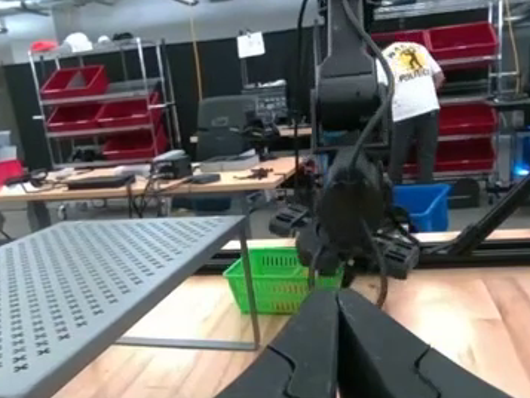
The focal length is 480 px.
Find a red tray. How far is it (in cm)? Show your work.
Location: (74, 82)
Edges: (44, 85), (107, 78)
Apparent size = sqrt((107 - 44)^2 + (85 - 78)^2) = 63 px
Actual size ≈ 58.9 cm
Distance from the camera = focal length * actual size / apparent size = 480 * 58.9 / 63 = 448.8 cm
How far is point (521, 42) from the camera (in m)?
3.886
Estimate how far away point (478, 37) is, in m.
3.556
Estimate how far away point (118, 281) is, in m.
0.353
